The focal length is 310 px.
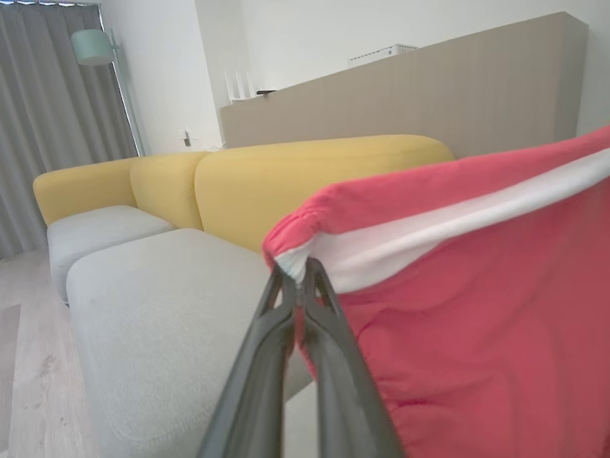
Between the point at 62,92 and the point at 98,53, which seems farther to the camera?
the point at 62,92

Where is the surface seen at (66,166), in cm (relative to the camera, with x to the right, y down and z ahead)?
(-216.6, -56.6, 273.8)

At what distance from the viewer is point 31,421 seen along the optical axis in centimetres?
85.2

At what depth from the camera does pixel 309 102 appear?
1.20 m

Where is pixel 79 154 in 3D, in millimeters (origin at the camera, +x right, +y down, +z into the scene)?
(-2083, -688, 2803)

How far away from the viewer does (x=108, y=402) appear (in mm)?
490

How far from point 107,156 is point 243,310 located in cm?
302.1

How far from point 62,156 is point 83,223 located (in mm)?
1429

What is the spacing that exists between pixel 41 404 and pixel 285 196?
3.379 ft

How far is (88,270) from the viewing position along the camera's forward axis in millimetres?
1050

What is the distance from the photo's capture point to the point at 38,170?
2.60m

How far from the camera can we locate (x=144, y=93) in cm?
248.0

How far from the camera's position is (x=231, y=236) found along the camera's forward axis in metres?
1.28

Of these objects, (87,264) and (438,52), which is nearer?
(438,52)

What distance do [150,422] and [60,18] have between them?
3.53m

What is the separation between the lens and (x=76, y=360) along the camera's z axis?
1113 mm

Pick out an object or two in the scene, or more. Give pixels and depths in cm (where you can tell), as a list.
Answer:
- beige wall panel [429, 83]: 85.1 cm
- garment [494, 306]

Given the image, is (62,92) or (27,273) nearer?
(27,273)
